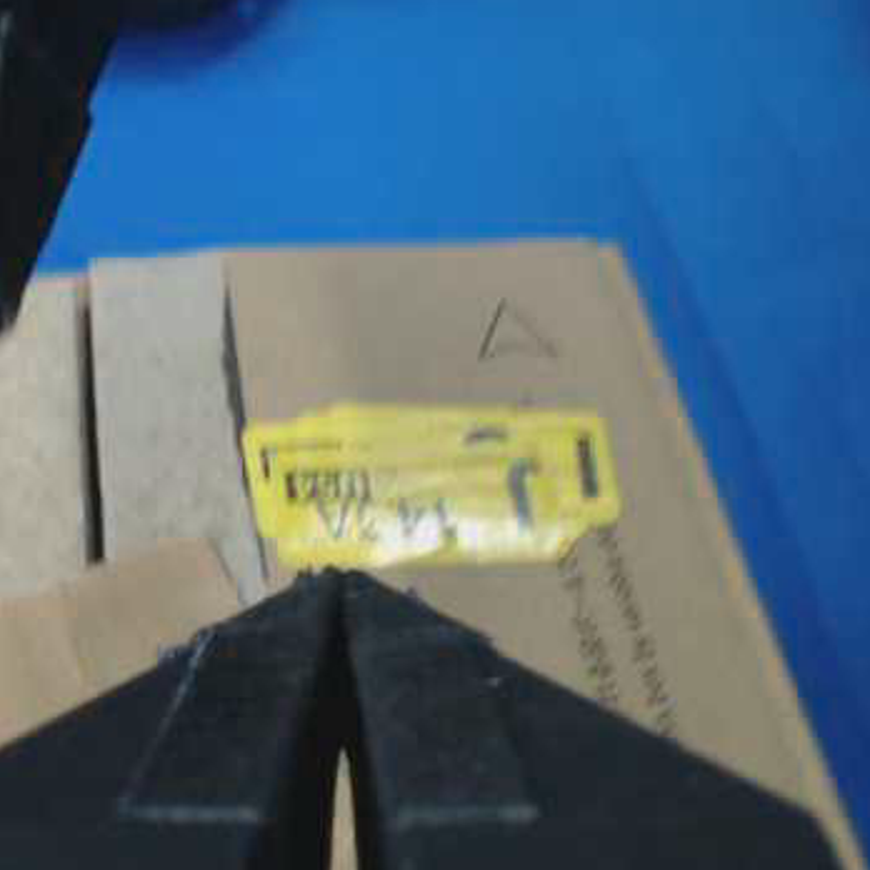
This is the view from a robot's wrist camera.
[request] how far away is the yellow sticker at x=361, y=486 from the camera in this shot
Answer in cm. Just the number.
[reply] 26.1
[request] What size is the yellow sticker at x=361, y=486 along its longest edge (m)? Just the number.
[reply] 0.060
